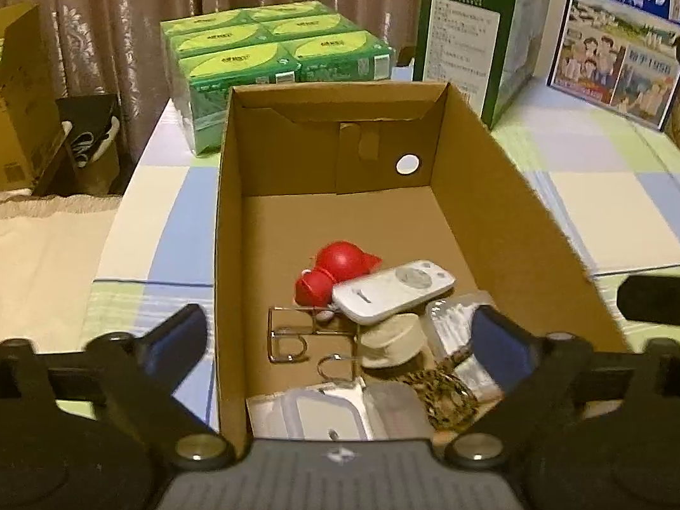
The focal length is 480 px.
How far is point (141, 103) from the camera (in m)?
1.603
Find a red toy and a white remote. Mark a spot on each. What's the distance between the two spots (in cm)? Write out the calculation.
Red toy: pixel (329, 270), depth: about 37.1 cm
White remote: pixel (393, 291), depth: about 35.3 cm
Offset across the image: about 5.0 cm
Depth offset = 37.1 - 35.3 = 1.8 cm
Straight-line distance = sqrt(offset across the image^2 + depth offset^2) = sqrt(5.0^2 + 1.8^2) = 5.3 cm
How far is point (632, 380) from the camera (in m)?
0.070
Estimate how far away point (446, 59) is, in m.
0.598
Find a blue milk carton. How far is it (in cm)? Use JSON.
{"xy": [632, 26], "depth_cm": 61.3}
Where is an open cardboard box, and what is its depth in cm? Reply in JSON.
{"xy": [517, 198], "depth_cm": 33.5}
